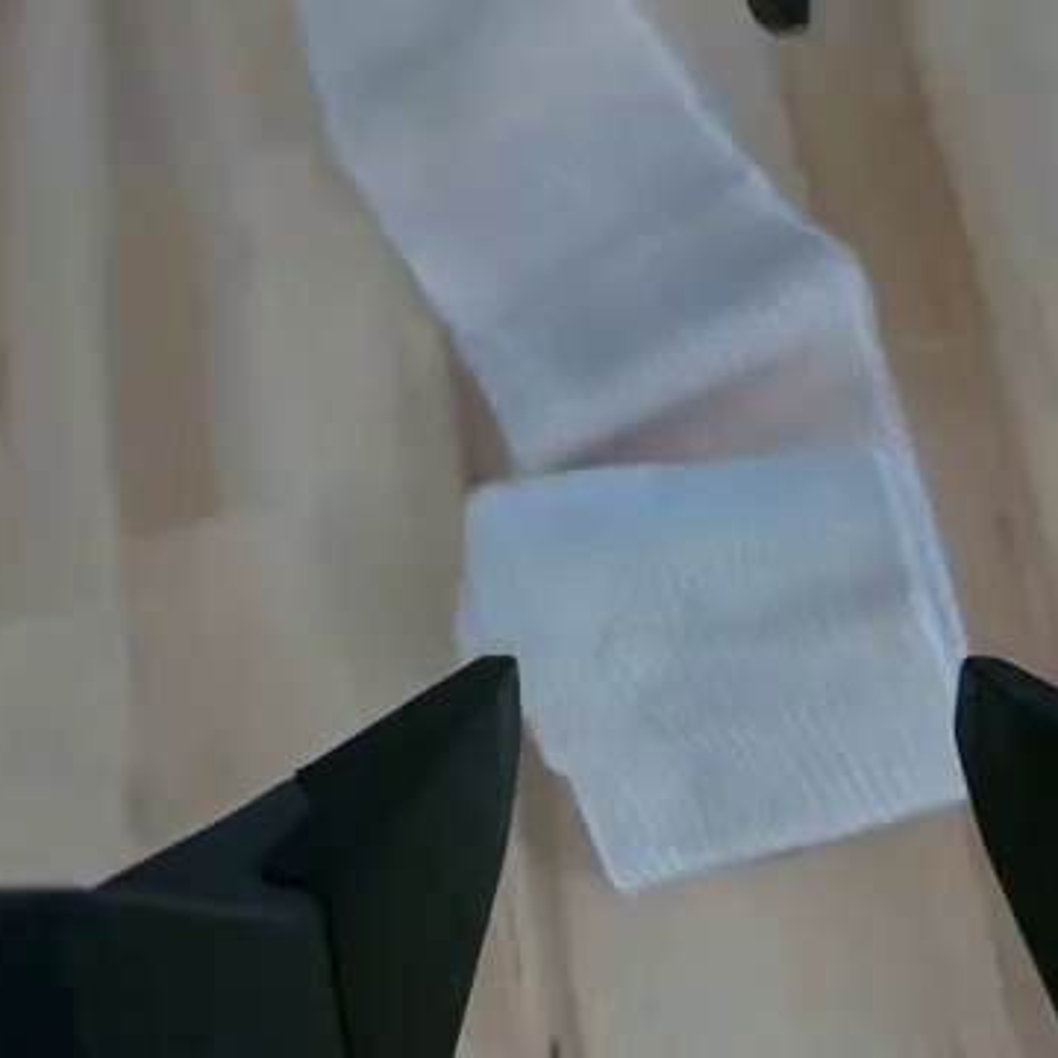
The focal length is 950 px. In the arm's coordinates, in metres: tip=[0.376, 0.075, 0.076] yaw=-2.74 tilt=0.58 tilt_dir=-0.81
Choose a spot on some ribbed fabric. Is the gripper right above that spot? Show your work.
Ribbed fabric: at (712, 586)
Where the gripper would land: (785, 698)
Error right in the picture ≈ -0.012 m
Error up in the picture ≈ 0.018 m
Picture right, in the arm's axes = (cos(yaw), sin(yaw)) = (cos(-2.74), sin(-2.74)) = (-0.920, -0.391)
Picture up, in the arm's axes = (-sin(yaw), cos(yaw)) = (0.391, -0.920)
Move = error right × picture right + error up × picture up = -0.012 × (-0.920, -0.391) + 0.018 × (0.391, -0.920) = (0.018, -0.012) m
New position = tip + move = (0.376, 0.075) + (0.018, -0.012) = (0.394, 0.063) m
Distance to move = √(0.018² + (-0.012)²) = 0.022 m
Lined up (within 0.02 m)? 0.022 ≥ 0.02, so no
